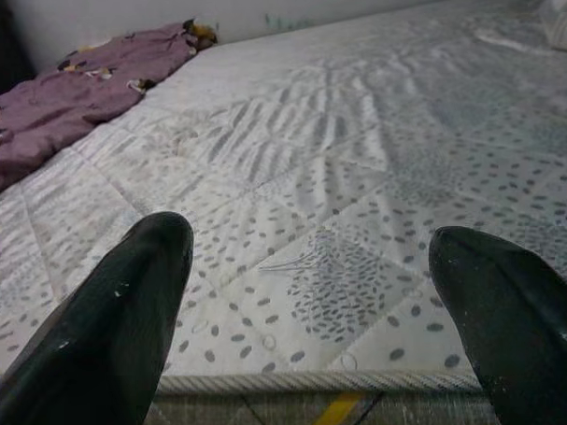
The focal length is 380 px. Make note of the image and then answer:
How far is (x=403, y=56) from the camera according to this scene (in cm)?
75.8

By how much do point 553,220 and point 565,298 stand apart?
0.26 m

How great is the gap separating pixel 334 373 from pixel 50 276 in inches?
11.12

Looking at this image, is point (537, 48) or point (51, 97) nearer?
point (537, 48)

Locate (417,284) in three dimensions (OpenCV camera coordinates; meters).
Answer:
(0.087, 0.047, 0.247)

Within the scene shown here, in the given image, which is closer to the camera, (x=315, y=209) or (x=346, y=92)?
(x=315, y=209)

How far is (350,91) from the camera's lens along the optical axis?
62.7cm

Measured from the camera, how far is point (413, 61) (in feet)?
2.35

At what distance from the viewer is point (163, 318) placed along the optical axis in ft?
0.27

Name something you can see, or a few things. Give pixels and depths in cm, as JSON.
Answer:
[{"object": "purple garment", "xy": [72, 91], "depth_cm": 105.2}]

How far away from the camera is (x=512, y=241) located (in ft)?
0.86

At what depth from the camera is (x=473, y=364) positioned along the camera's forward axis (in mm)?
81

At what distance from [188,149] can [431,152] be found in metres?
0.34

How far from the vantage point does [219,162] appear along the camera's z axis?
19.12 inches

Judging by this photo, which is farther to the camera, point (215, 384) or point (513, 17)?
point (513, 17)

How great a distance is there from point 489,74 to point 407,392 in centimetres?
54.8

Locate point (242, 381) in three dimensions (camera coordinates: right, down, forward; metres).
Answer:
(-0.023, 0.096, 0.216)

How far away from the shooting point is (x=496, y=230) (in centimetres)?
27.4
